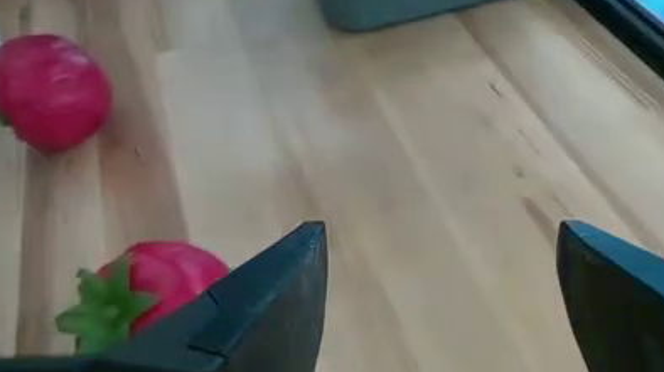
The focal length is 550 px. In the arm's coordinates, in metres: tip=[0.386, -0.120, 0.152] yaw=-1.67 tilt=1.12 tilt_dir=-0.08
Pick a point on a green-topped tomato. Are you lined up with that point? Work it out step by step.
Green-topped tomato: at (149, 286)
Spot straight below the gripper: below the picture
Offset right in the picture ≈ -0.111 m
Offset up in the picture ≈ 0.044 m
Picture right, in the arm's axes = (cos(yaw), sin(yaw)) = (cos(-1.67), sin(-1.67)) = (-0.099, -0.995)
Picture up, in the arm's axes = (-sin(yaw), cos(yaw)) = (0.995, -0.099)
Move = offset right × picture right + offset up × picture up = -0.111 × (-0.099, -0.995) + 0.044 × (0.995, -0.099) = (0.055, 0.106) m
New position = tip + move = (0.386, -0.120) + (0.055, 0.106) = (0.441, -0.014) m
Distance to move = √(0.055² + 0.106²) = 0.119 m
Lined up (within 0.02 m)? 0.119 ≥ 0.02, so no
